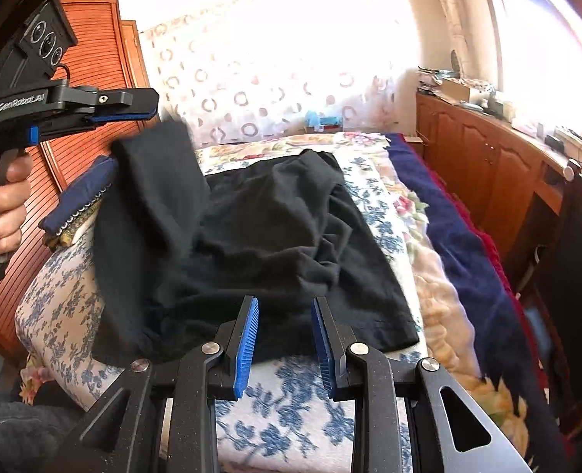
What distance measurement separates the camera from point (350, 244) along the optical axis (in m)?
0.218

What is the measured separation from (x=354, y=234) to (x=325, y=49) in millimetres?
1899

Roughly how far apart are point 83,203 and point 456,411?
0.629 m

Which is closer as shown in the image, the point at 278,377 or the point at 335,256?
the point at 278,377

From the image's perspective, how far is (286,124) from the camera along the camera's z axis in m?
1.890

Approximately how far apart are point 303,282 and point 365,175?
0.236 metres

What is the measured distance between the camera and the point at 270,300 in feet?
0.526

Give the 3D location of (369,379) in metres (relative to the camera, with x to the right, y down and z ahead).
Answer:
(0.024, 0.042, 0.060)

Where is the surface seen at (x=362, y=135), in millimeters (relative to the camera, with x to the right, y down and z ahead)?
(412, -585, 1273)

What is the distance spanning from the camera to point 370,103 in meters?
1.660

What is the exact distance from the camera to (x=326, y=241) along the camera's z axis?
20.6 cm

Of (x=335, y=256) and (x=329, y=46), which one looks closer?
(x=335, y=256)

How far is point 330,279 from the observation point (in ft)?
0.545

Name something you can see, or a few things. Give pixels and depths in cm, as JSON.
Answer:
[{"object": "blue-flowered bed cover", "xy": [286, 397], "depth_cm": 12.5}, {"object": "black garment", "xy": [263, 243], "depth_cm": 21.1}]

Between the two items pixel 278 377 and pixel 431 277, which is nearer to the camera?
pixel 278 377

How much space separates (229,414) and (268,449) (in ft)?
0.114

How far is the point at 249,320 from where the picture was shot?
96mm

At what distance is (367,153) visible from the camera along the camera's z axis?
106.5 centimetres
